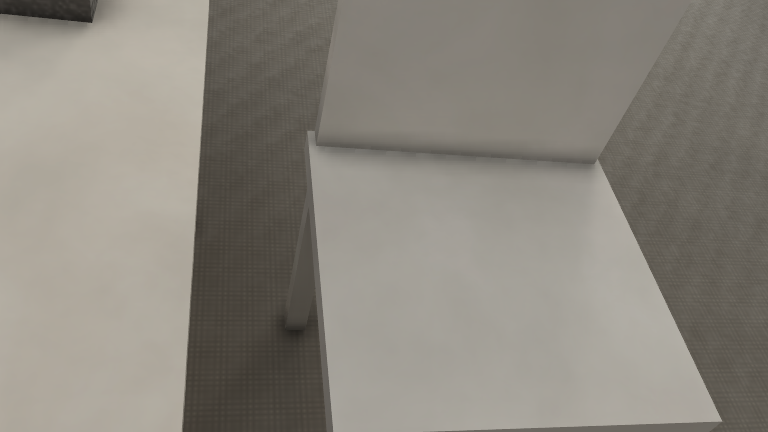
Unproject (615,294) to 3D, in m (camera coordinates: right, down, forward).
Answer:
(0.291, 0.099, 0.870)

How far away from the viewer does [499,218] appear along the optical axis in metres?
0.918

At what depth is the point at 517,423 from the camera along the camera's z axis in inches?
28.32

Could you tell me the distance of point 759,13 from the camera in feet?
8.402

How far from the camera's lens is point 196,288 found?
1.256 meters

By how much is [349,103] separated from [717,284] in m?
1.069

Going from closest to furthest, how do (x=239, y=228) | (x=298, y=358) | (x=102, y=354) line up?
(x=102, y=354), (x=298, y=358), (x=239, y=228)

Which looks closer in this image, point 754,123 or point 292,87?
point 292,87

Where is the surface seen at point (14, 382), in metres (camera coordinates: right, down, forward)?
(-0.313, 0.141, 0.588)

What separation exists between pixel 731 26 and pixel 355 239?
214.8 cm

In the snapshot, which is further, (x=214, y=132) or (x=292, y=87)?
(x=292, y=87)

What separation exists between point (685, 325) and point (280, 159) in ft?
3.048

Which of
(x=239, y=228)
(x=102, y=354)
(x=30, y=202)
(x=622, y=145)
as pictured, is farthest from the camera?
(x=622, y=145)

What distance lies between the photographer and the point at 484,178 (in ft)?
3.168

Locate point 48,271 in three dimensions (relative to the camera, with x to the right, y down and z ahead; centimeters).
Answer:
(-32.3, 5.3, 66.6)

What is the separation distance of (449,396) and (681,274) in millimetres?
1016

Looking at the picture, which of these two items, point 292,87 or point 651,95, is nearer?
point 292,87

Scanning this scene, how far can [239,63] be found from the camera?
5.642 feet

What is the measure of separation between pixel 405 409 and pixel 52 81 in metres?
0.574

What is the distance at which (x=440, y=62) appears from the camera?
86.1 centimetres

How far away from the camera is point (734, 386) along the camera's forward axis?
4.475ft

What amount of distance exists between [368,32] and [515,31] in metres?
0.180

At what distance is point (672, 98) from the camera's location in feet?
6.677
